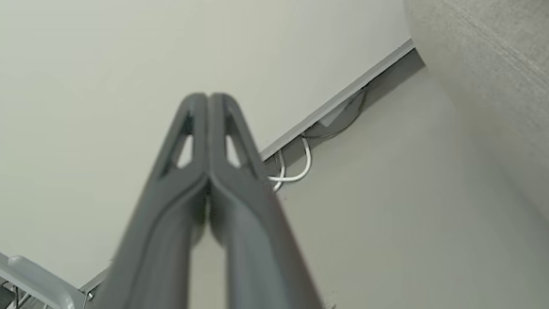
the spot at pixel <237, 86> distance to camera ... 81.0 centimeters
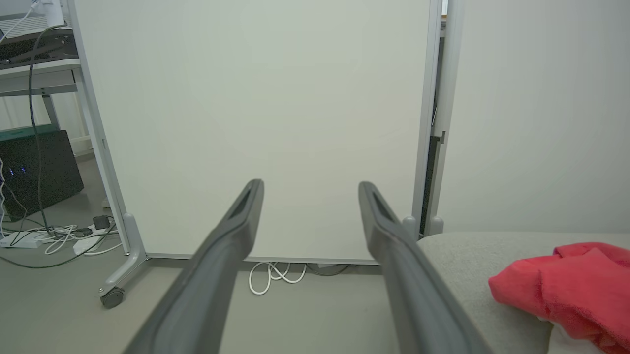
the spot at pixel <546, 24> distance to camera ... 52.6 centimeters
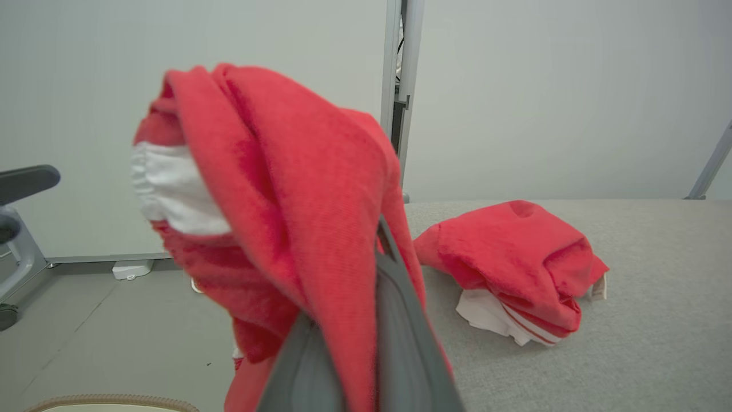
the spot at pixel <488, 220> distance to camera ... 23.0 centimeters
